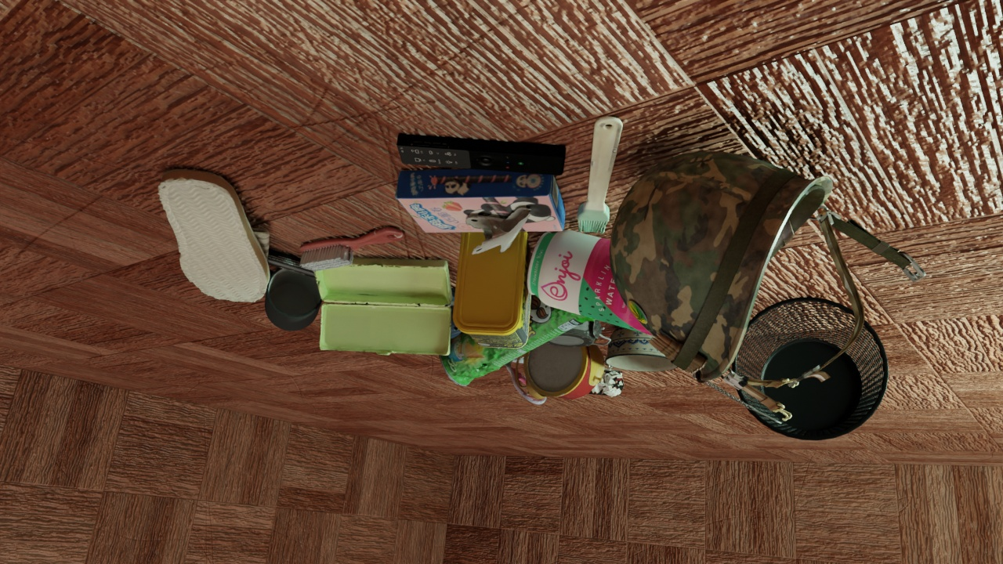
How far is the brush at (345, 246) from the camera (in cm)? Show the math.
Edge pixels: (300, 258), (403, 237)
True span across the view ≈ 13.1 cm
Apparent span = √((403 - 300)² + (258 - 237)²) = 105 px
Focal length ≈ 720 px
Distance = focal length · true span / apparent span = 720 · 13.1 / 105 = 89.8 cm
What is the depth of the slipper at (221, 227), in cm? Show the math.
Edge pixels: (195, 169), (236, 302)
True span across the view ≈ 16.6 cm
Apparent span = √((236 - 195)² + (302 - 169)²) = 139 px
Distance = focal length · true span / apparent span = 720 · 16.6 / 139 = 86.0 cm
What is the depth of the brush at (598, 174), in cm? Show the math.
Edge pixels: (607, 116), (590, 233)
True span across the view ≈ 11.2 cm
Apparent span = √((607 - 590)² + (233 - 116)²) = 118 px
Distance = focal length · true span / apparent span = 720 · 11.2 / 118 = 68.3 cm
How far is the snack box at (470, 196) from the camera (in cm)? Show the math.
Edge pixels: (397, 200), (563, 201)
True span across the view ≈ 16.6 cm
Apparent span = √((563 - 397)² + (201 - 200)²) = 166 px
Distance = focal length · true span / apparent span = 720 · 16.6 / 166 = 72.0 cm
